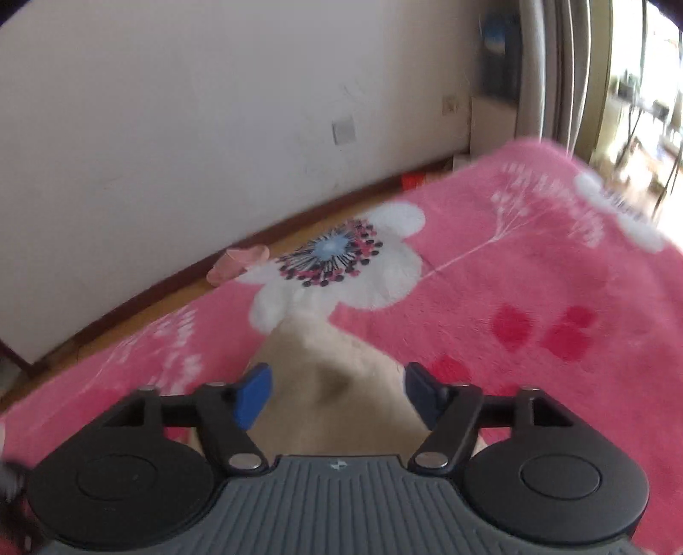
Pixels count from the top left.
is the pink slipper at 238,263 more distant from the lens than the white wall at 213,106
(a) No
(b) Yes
(b)
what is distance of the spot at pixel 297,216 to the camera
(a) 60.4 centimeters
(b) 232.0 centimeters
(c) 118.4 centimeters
(c)
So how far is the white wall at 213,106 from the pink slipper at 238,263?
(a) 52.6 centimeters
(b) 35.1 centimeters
(a)
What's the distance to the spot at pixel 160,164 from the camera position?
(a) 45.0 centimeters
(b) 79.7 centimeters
(b)
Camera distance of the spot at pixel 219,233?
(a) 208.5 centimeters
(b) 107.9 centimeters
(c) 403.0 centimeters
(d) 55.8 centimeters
(b)
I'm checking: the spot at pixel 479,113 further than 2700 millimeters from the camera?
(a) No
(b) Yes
(a)
